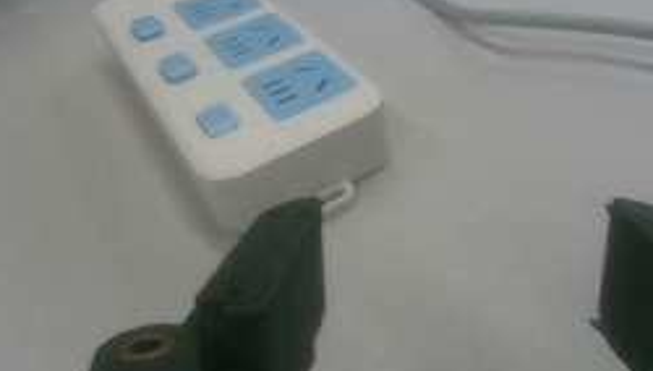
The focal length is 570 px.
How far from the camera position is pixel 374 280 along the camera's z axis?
0.599ft

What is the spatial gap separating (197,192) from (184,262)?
0.035 meters

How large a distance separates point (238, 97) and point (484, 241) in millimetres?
103

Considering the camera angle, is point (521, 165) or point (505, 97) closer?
point (521, 165)

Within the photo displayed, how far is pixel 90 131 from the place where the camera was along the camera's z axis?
269 millimetres

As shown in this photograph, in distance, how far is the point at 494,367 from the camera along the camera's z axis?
15.4cm

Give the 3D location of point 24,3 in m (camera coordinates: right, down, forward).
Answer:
(-0.180, -0.110, 0.379)

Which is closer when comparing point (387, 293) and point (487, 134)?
point (387, 293)

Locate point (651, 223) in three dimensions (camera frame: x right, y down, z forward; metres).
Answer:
(0.050, 0.006, 0.081)

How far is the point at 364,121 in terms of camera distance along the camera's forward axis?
200 millimetres

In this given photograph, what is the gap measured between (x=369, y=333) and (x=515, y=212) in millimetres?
67

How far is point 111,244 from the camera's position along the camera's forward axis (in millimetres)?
215

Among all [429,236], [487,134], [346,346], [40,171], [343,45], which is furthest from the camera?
[343,45]

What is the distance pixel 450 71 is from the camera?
258mm

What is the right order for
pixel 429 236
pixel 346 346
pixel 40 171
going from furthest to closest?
1. pixel 40 171
2. pixel 429 236
3. pixel 346 346

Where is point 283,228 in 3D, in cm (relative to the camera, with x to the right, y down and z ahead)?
(-0.6, 0.7, 9.1)

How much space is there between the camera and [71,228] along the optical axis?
0.225 m

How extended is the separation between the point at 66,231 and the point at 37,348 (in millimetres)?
50

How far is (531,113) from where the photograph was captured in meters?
0.228

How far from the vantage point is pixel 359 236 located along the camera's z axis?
7.78 inches

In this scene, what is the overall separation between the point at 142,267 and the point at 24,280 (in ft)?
0.132

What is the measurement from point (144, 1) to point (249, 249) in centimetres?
23.8
